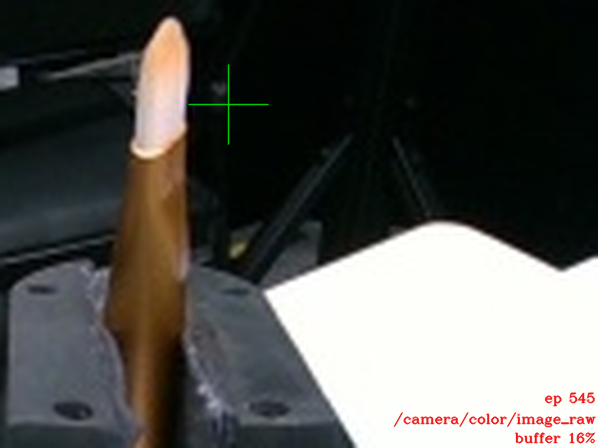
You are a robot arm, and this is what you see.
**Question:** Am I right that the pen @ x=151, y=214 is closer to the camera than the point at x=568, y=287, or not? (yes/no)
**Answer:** yes

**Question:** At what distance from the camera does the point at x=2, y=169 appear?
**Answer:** 110.5 cm

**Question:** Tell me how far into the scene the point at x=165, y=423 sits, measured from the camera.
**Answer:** 10.0 cm

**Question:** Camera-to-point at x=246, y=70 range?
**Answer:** 146.4 cm

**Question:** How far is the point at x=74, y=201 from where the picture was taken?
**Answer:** 106.1 cm

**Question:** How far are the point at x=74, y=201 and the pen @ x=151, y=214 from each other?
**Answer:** 99.1 cm

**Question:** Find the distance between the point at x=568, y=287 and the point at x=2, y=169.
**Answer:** 72.0 cm

